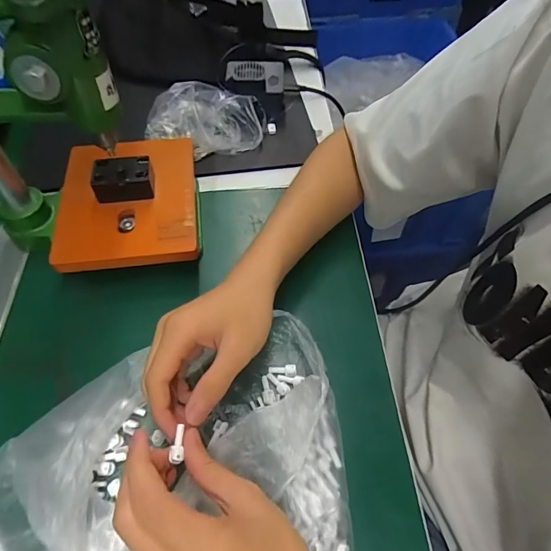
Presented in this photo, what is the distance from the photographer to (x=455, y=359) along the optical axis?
0.366 m

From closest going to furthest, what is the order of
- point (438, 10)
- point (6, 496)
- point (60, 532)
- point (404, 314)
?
point (60, 532), point (6, 496), point (404, 314), point (438, 10)

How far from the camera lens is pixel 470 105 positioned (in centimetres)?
27.3

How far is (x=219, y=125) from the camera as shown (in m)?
0.502

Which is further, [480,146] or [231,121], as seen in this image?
[231,121]

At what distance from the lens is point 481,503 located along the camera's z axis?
14.45 inches

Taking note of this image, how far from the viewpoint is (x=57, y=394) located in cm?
37.9

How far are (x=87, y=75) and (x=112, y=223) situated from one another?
139 mm

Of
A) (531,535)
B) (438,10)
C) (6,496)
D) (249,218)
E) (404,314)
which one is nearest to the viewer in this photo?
(6,496)

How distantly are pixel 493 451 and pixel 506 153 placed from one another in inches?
9.73

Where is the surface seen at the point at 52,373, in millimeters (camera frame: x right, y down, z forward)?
(-222, 97, 379)

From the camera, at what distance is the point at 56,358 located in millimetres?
383

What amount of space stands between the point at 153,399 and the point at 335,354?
20.7cm

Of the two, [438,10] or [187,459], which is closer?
[187,459]

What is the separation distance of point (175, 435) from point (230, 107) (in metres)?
0.392

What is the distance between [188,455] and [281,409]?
2.95 inches

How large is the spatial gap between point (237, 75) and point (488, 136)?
12.85 inches

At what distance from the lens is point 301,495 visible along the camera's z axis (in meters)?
0.285

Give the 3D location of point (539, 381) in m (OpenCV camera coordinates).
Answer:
(0.197, 0.080, 0.304)

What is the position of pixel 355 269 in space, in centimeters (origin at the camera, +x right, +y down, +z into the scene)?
(8.4, -0.5, 42.2)

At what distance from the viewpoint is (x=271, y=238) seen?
1.073ft

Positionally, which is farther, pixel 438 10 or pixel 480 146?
pixel 438 10

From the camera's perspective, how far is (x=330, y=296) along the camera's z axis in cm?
41.9
